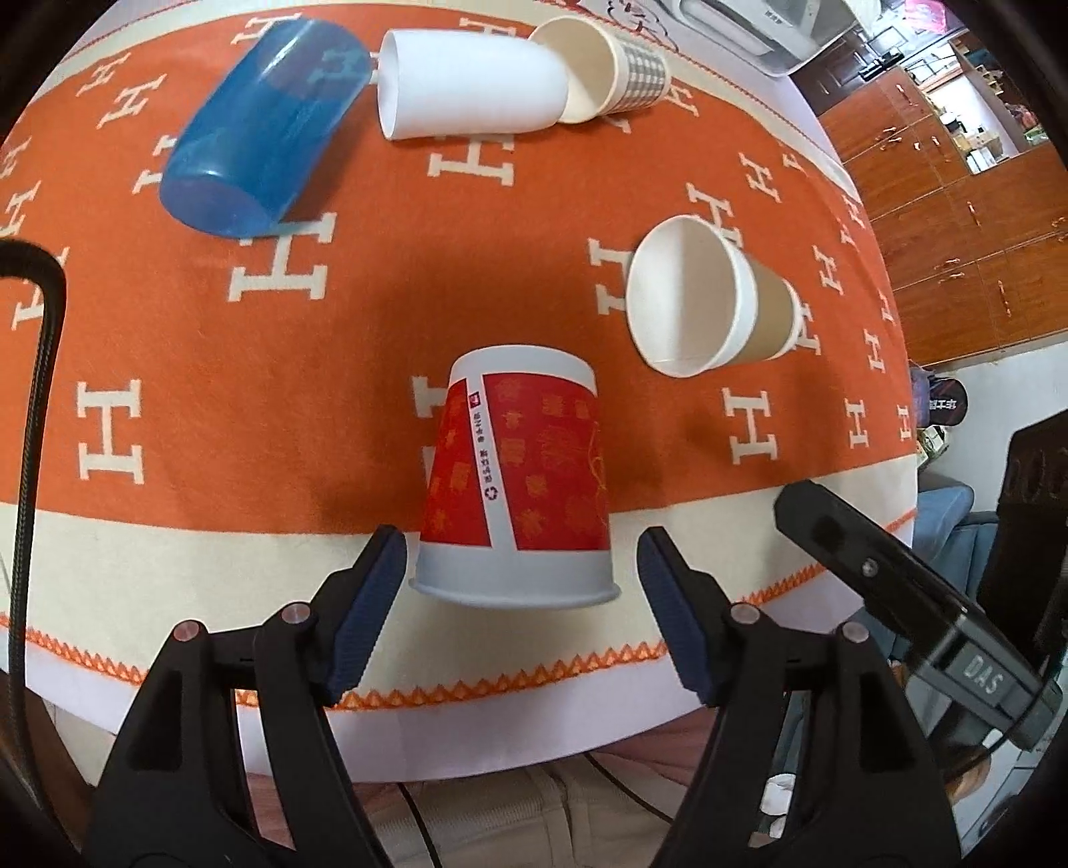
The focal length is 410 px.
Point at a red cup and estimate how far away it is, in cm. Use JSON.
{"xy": [517, 478], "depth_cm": 11.4}
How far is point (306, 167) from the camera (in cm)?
13.3
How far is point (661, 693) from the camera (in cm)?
19.1
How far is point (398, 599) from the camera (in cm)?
15.3
